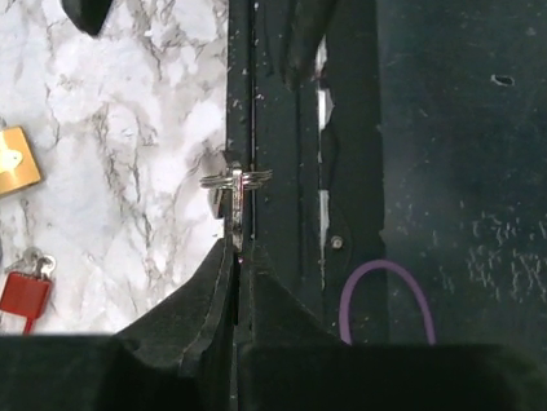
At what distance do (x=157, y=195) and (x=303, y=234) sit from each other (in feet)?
0.45

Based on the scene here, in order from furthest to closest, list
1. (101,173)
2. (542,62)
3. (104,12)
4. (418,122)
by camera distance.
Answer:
(542,62)
(418,122)
(101,173)
(104,12)

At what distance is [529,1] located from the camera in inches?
20.97

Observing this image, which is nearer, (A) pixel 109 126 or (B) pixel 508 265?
(A) pixel 109 126

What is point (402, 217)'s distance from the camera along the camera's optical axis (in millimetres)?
489

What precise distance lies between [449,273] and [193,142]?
274 mm

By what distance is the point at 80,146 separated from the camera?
43.7 centimetres

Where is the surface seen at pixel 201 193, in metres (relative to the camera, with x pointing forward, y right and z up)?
(0.455, -0.065, 0.011)

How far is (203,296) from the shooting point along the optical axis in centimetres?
10.3

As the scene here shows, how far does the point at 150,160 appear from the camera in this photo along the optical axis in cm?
44.8

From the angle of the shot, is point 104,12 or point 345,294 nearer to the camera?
point 104,12

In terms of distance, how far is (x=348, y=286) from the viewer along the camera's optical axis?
0.47 metres

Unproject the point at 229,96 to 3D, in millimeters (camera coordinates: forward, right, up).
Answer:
(467, -41, 102)

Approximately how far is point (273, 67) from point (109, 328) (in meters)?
0.28

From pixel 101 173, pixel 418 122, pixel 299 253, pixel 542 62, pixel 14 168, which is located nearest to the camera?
pixel 14 168

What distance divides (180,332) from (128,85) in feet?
1.33

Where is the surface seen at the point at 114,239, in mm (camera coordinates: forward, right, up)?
(438, -138, -30)

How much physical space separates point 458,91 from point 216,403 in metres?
0.52

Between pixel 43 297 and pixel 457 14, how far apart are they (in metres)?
0.47

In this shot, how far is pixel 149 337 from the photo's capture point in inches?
3.11

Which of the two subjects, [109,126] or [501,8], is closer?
[109,126]

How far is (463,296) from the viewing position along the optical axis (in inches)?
19.52

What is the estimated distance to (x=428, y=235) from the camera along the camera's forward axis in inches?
19.40
